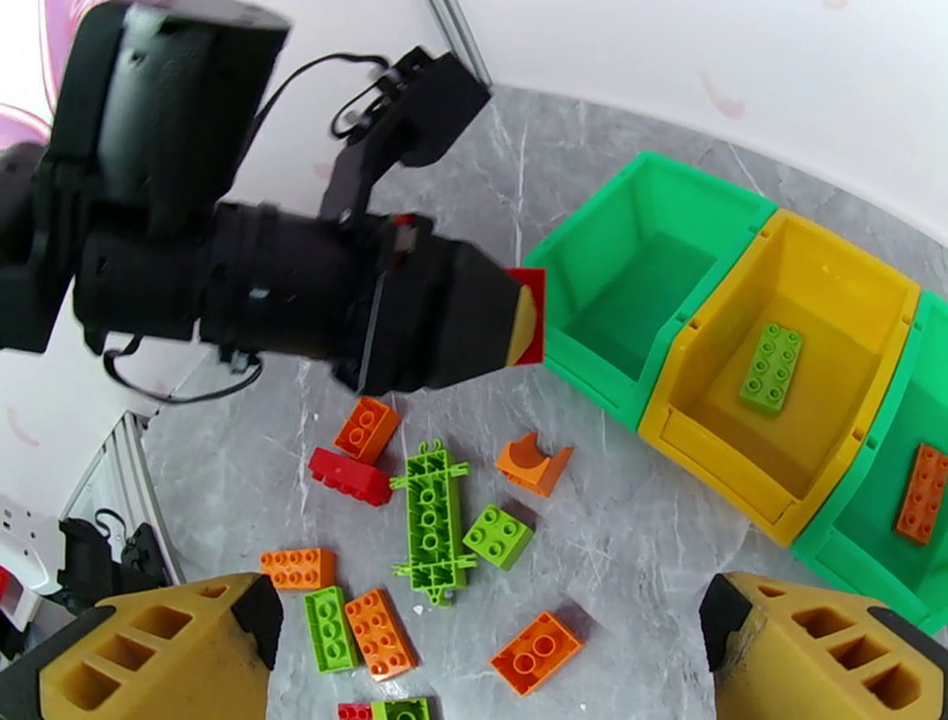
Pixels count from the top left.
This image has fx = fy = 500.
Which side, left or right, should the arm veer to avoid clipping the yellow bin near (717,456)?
left
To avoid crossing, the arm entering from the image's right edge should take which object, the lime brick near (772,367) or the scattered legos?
the lime brick
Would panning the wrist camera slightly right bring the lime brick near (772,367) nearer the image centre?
yes
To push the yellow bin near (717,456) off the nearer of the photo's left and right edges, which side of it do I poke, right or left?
left
